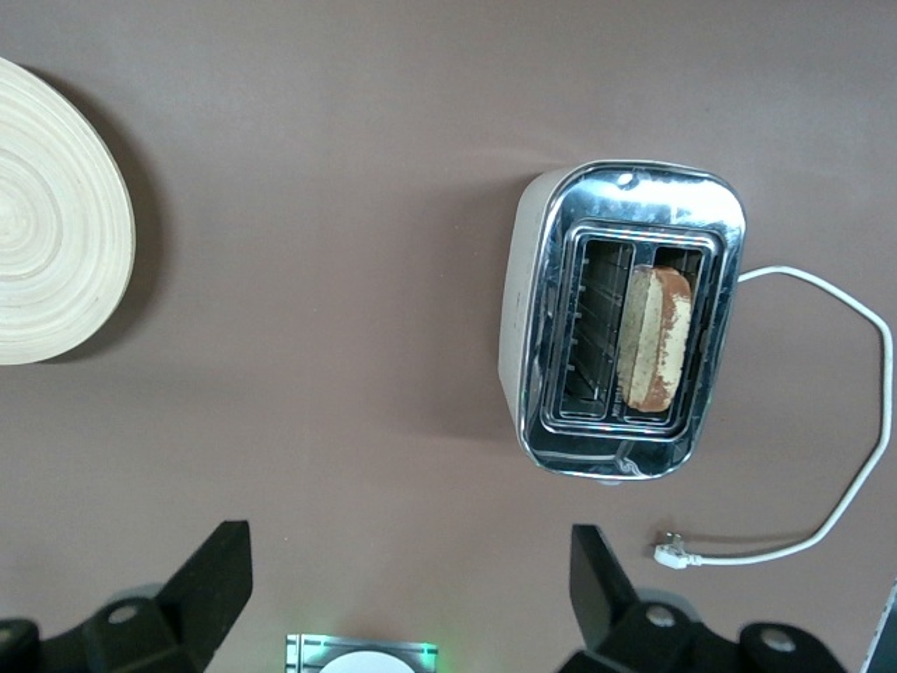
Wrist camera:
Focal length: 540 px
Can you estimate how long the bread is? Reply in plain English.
The object referred to as the bread is roughly 10.5 cm long.
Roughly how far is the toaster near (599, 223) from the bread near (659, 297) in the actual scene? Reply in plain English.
The straight-line distance between the toaster near (599, 223) and the bread near (659, 297) is 6.8 cm.
